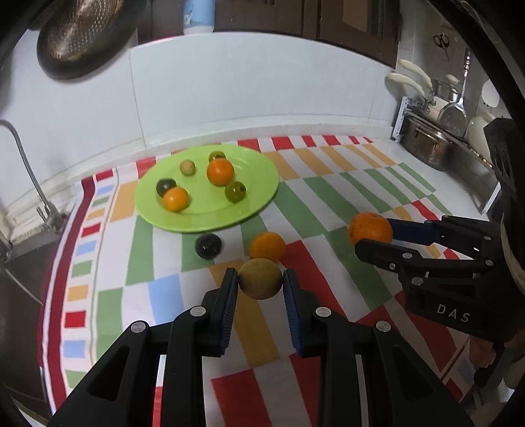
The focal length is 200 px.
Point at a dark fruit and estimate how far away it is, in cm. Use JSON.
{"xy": [208, 245], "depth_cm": 19.6}
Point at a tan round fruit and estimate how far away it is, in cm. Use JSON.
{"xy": [259, 276], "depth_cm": 11.1}
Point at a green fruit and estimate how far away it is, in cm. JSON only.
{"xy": [236, 190], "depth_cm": 25.1}
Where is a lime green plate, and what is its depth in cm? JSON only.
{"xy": [210, 211], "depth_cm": 25.4}
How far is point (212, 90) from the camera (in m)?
0.31
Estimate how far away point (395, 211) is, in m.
0.27
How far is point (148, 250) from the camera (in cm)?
21.1
